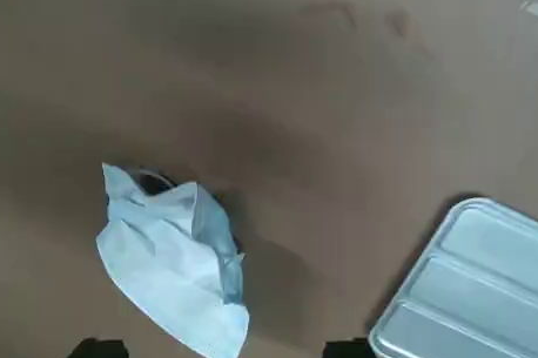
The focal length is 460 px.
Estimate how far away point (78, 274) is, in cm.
42.8
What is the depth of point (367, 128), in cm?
30.1
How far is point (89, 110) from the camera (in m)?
0.354
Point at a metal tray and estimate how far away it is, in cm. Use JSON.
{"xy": [511, 315], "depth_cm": 32.4}
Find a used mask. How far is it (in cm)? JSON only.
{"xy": [176, 262], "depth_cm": 33.8}
